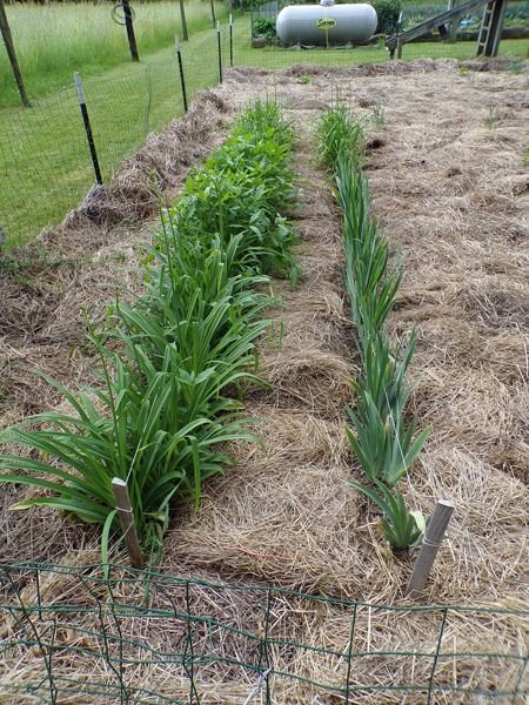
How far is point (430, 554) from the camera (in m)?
1.40
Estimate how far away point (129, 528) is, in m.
1.46
